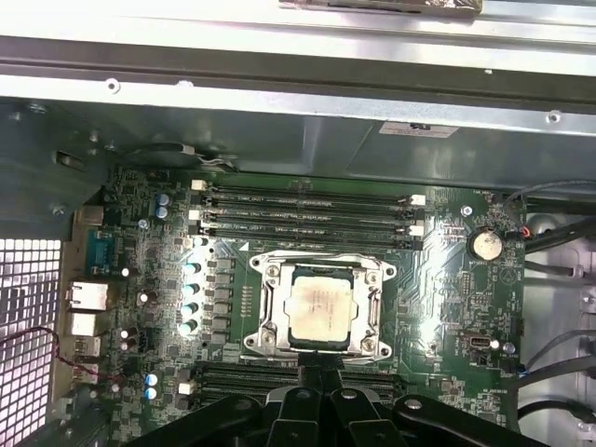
the spot at pixel (53, 234) distance from lens	8.7in
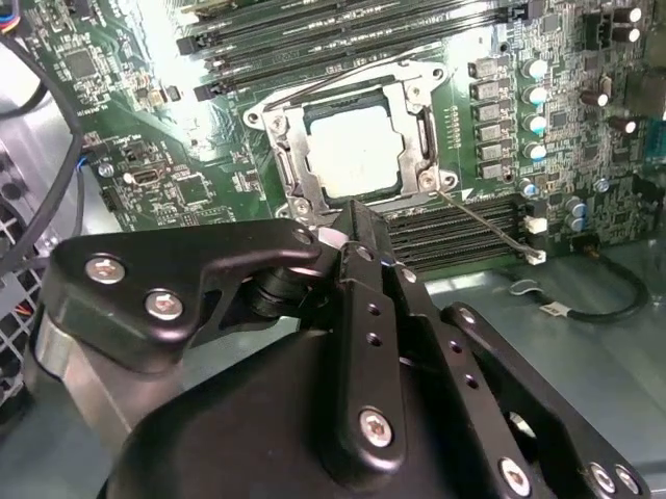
the spot at pixel (76, 111) distance from lens	8.4in
